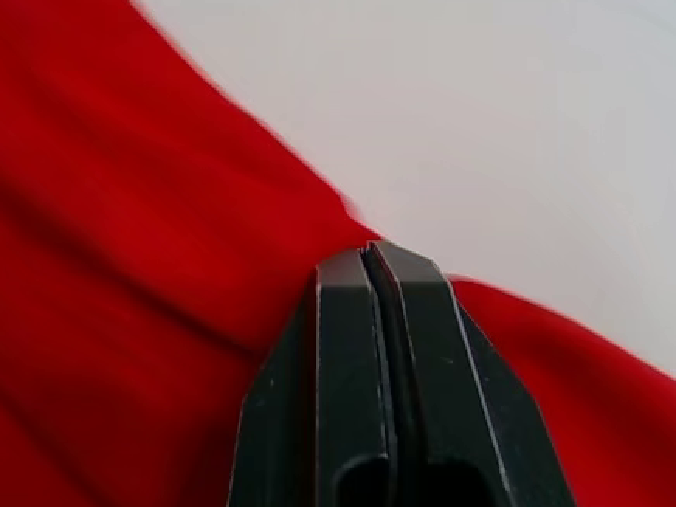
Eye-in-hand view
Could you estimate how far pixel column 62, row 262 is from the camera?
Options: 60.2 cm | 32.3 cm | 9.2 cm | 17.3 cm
9.2 cm
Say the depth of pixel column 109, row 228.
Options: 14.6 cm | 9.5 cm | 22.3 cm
9.5 cm
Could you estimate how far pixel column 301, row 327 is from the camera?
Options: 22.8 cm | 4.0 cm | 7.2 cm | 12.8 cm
7.2 cm
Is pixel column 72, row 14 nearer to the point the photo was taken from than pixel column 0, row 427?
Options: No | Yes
No
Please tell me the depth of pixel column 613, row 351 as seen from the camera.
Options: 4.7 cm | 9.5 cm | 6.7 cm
9.5 cm
